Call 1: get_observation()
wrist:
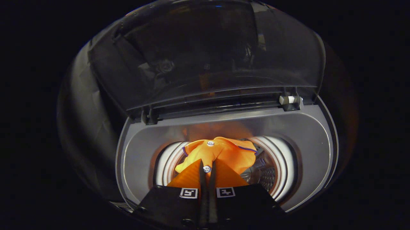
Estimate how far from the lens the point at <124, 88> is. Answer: about 12.5 cm
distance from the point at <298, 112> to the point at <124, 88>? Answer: about 26.8 cm
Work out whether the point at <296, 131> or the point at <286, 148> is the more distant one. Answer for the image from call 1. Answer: the point at <286, 148>
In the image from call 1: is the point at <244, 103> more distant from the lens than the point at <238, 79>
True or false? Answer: true
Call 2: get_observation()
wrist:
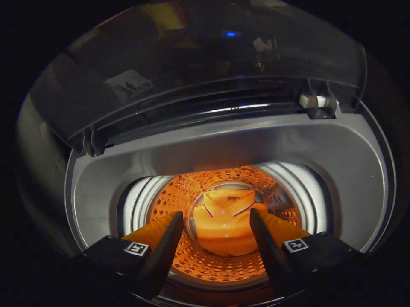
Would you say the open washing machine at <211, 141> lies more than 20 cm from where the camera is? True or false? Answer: false
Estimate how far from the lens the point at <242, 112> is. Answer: about 10.2 cm
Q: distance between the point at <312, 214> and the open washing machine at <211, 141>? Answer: about 15.2 cm
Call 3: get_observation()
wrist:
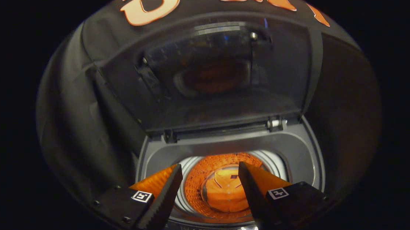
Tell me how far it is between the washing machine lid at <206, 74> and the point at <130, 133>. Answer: about 74.2 cm
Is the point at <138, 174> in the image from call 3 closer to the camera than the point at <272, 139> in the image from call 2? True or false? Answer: false
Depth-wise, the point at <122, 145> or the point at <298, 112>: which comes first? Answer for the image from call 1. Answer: the point at <298, 112>
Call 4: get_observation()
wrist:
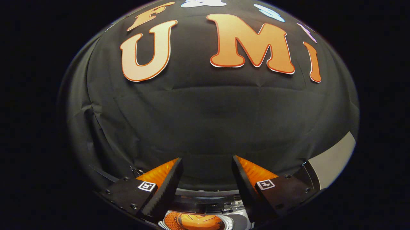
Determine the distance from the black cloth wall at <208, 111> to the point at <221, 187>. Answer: about 73.8 cm
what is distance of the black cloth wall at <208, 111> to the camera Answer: about 42.2 cm
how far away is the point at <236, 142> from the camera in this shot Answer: about 49.4 cm
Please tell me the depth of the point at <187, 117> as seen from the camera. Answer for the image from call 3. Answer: about 23.0 cm
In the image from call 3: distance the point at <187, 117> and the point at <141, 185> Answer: about 16.7 cm
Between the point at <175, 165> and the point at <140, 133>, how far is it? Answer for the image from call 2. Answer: about 4.9 cm
